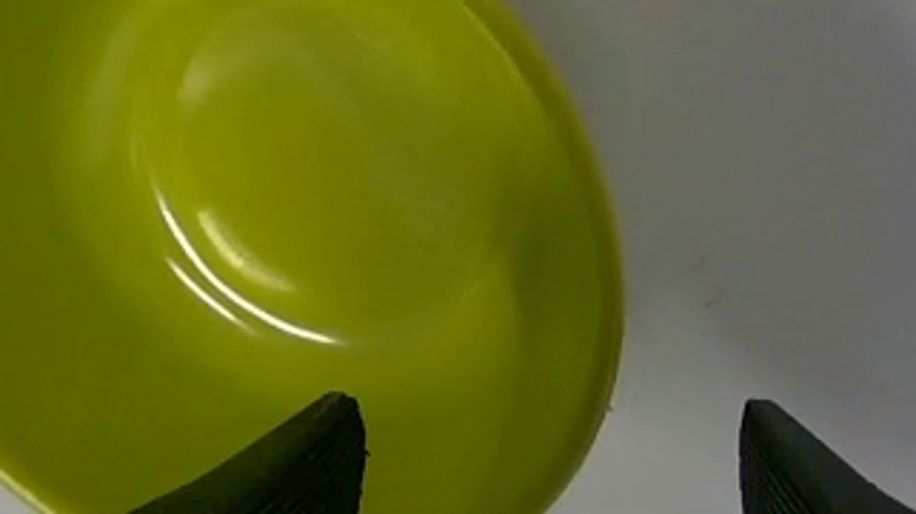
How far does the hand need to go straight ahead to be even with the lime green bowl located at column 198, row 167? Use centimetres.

approx. 5.6 cm

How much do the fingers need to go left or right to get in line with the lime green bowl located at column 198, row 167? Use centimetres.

left 6.3 cm

